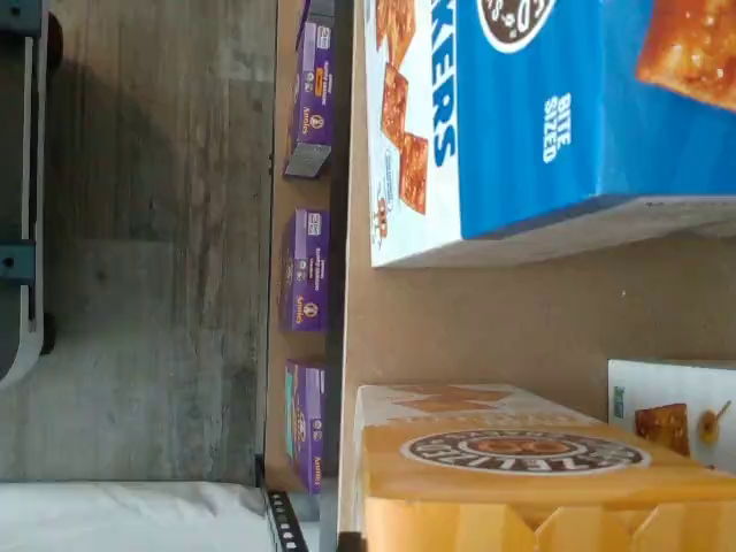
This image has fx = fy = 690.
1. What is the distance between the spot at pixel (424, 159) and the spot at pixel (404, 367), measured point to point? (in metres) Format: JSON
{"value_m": 0.127}
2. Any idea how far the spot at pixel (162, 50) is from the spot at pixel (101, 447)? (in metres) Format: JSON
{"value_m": 0.581}
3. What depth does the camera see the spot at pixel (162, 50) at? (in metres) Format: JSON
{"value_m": 1.030}
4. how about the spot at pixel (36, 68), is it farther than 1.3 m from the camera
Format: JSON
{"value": false}
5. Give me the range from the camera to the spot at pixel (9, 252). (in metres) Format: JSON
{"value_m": 0.641}
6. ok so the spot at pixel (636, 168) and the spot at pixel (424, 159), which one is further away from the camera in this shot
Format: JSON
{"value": "spot at pixel (424, 159)"}
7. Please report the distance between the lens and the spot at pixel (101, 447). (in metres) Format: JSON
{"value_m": 0.978}
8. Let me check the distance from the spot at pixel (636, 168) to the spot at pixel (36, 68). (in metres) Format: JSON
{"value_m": 0.737}
